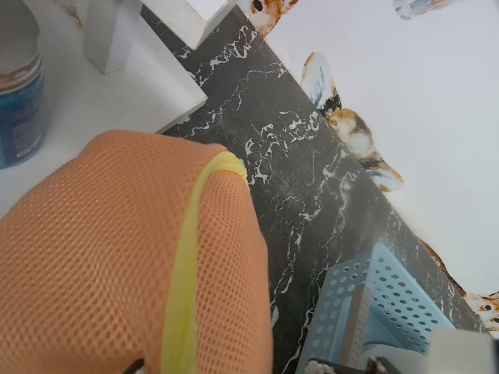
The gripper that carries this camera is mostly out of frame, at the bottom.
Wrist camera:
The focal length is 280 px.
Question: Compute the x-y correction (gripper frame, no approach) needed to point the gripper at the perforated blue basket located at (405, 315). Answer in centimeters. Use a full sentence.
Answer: Aligning the claw with the perforated blue basket located at (405, 315) in the end effector's frame takes 18 cm to the right and 18 cm down.

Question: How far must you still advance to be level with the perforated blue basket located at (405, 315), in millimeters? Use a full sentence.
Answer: For the fingertips to be even with the perforated blue basket located at (405, 315), the arm must advance 198 mm.

